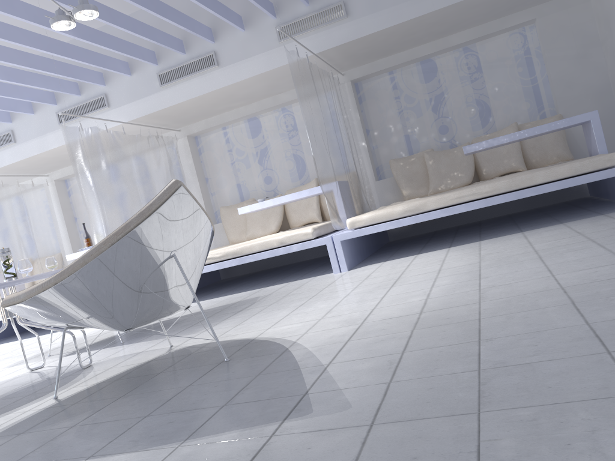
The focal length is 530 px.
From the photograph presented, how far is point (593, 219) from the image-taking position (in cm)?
354

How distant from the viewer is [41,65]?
5.05 meters

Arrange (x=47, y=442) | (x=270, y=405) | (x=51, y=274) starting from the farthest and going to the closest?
(x=51, y=274) → (x=47, y=442) → (x=270, y=405)

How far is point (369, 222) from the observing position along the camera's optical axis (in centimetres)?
409

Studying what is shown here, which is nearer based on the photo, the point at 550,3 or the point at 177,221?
the point at 177,221

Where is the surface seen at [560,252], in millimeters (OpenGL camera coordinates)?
(1261, -109, -2659)

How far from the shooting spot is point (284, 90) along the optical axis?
20.4ft

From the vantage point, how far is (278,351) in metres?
2.07

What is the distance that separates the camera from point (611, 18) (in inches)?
187

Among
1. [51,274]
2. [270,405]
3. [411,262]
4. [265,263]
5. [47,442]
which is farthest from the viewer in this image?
[265,263]

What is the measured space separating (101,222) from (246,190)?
2.18m

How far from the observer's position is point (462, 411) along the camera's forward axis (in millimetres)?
1113

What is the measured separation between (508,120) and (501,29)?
0.94 meters

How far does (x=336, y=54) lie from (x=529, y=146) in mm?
2160

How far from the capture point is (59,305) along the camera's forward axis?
6.70ft

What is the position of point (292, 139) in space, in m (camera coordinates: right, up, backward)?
(-0.18, 1.12, -6.54)

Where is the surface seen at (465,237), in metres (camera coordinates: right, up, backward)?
(1.32, -0.06, -4.46)

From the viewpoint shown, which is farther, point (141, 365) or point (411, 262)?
point (411, 262)

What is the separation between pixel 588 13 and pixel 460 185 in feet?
6.79

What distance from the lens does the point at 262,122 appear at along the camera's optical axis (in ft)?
21.8

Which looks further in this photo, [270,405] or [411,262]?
[411,262]

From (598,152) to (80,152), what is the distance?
177 inches

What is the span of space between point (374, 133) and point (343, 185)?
60.7 inches
